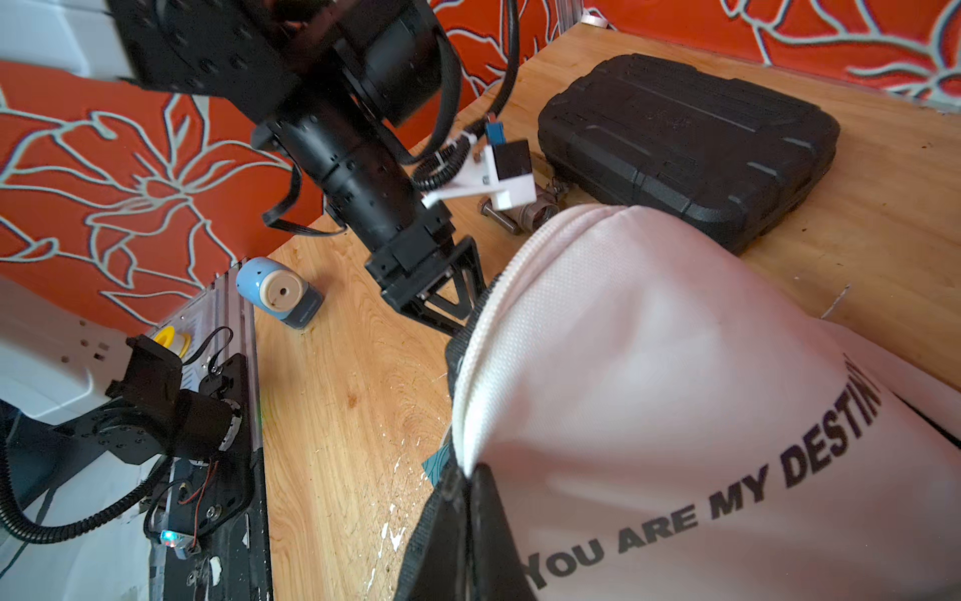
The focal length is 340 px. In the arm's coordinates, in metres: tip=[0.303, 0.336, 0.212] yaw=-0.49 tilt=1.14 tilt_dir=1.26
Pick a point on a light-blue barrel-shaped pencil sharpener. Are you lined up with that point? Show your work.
Light-blue barrel-shaped pencil sharpener: at (272, 286)
Spot straight below the gripper: (568, 532)
Gap right in the picture ≈ -0.298 m
Gap up in the picture ≈ 0.227 m
Picture right, in the arm's axes = (cos(yaw), sin(yaw)) = (cos(-0.49), sin(-0.49)) = (0.882, -0.471)
Picture up, in the arm's axes = (-sin(yaw), cos(yaw)) = (0.471, 0.882)
Move = gap right × picture right + gap up × picture up = -0.298 × (0.882, -0.471) + 0.227 × (0.471, 0.882) = (-0.156, 0.341) m
Goal = tip + move = (0.303, 0.336) + (-0.156, 0.341) = (0.147, 0.677) m
Distance to move = √((-0.156)² + 0.341²) = 0.375 m
Lined up (within 0.02 m)? 0.375 ≥ 0.02, so no
